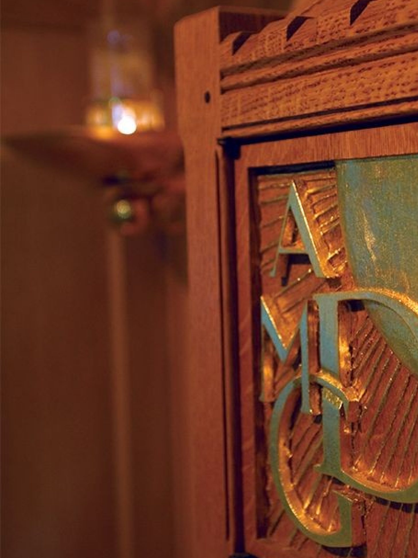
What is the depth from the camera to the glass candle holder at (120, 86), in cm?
142.1
